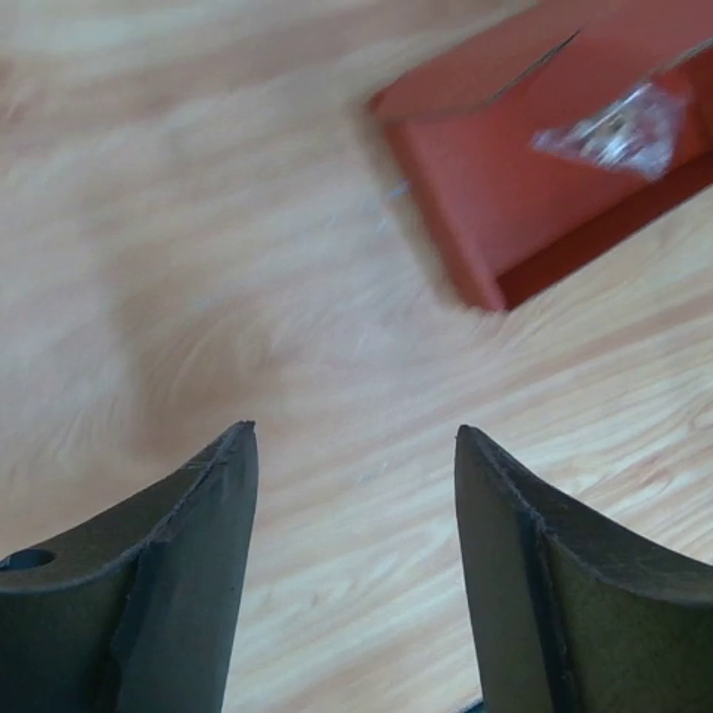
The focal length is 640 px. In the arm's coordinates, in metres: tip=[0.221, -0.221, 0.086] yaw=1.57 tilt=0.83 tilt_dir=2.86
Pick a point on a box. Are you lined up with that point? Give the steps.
Box: pixel (526, 211)
Where the gripper would land if lowered straight down: (289, 389)
Offset right in the image ≈ 0.089 m
Offset up in the image ≈ 0.064 m
Image right, in the arm's axes = (cos(yaw), sin(yaw)) = (cos(1.57), sin(1.57)) = (0.001, 1.000)
Image up, in the arm's axes = (-sin(yaw), cos(yaw)) = (-1.000, 0.001)
Move = offset right · image right + offset up · image up = 0.089 · (0.001, 1.000) + 0.064 · (-1.000, 0.001) = (-0.064, 0.089) m
Goal = tip + move = (0.221, -0.221) + (-0.064, 0.089) = (0.157, -0.132) m
Distance to move = √((-0.064)² + 0.089²) = 0.110 m
Lined up (within 0.02 m)? 0.110 ≥ 0.02, so no
